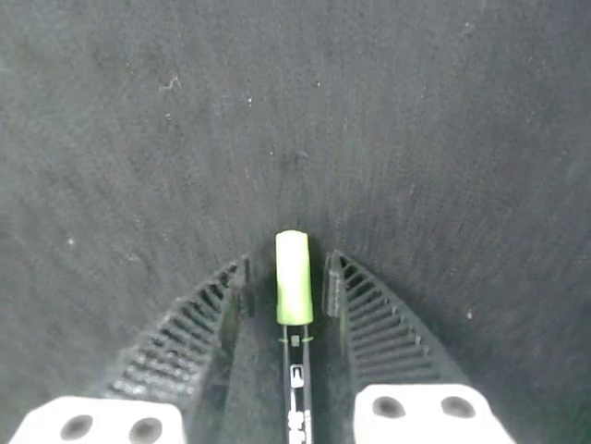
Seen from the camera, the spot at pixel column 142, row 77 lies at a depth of 13.4cm.
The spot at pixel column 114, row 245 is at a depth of 13.4cm.
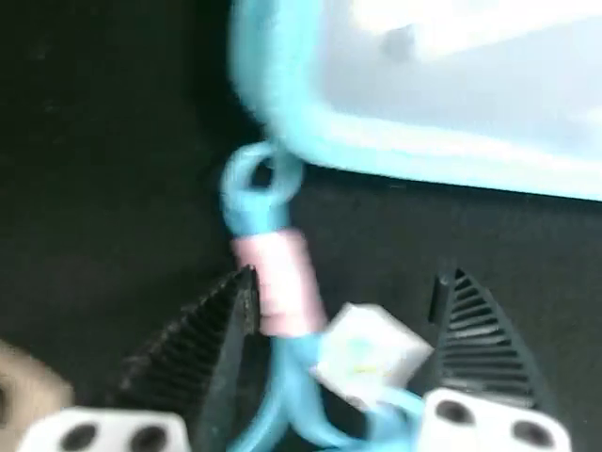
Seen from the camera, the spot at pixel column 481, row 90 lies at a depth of 15.6cm.
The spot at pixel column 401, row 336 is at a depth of 17.4cm.
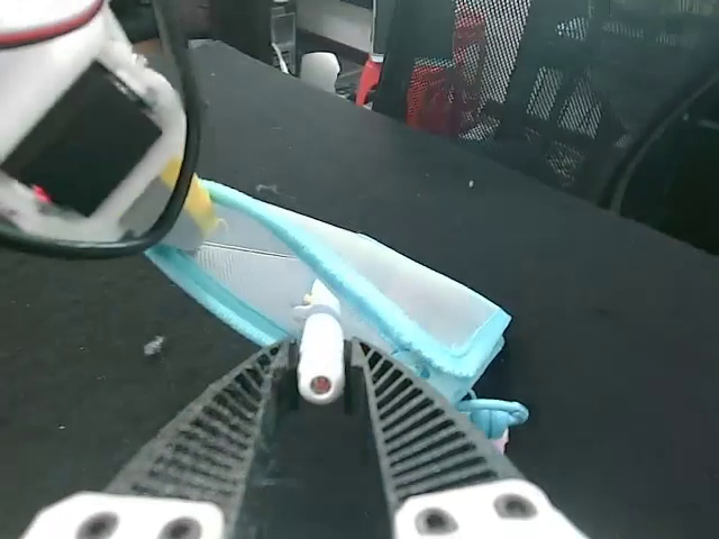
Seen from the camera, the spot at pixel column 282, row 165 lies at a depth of 44.3cm.
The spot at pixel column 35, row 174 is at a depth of 12.6cm.
